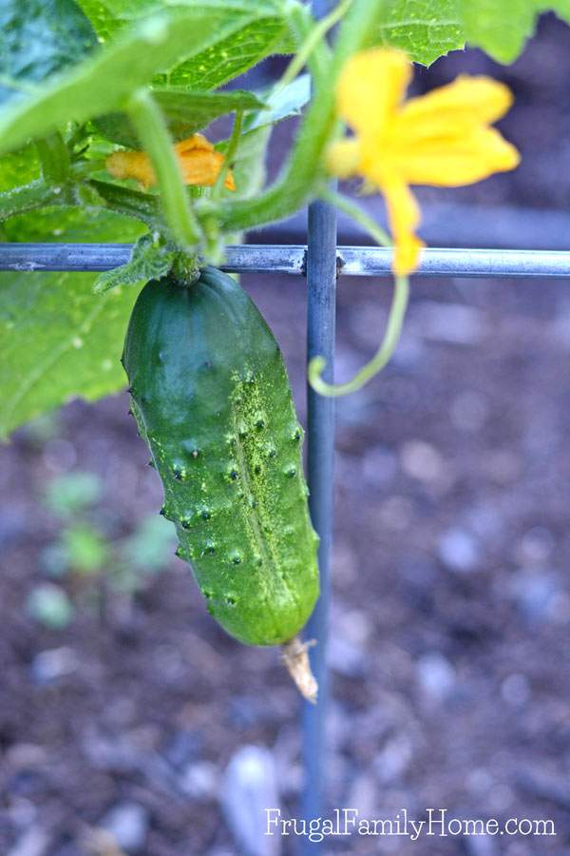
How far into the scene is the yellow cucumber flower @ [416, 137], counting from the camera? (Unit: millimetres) I'd say 283 mm.
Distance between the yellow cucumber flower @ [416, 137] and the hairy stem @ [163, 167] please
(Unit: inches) Estimated: 2.2 in.
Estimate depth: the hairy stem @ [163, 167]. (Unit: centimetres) About 30.6 cm.
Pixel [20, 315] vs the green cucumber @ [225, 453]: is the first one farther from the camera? yes
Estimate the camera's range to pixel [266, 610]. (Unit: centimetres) Somewhere near 40.2 cm.
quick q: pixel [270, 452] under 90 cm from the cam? yes
